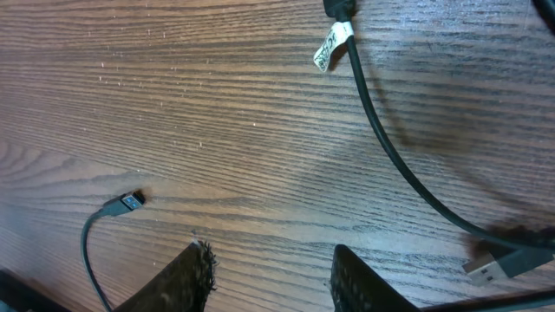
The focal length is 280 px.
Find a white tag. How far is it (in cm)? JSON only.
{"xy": [340, 33], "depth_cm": 11.5}
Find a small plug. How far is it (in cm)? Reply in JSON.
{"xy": [504, 263], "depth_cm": 11.4}
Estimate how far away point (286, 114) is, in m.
0.150
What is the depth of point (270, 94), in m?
0.150
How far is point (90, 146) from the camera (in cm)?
23.4
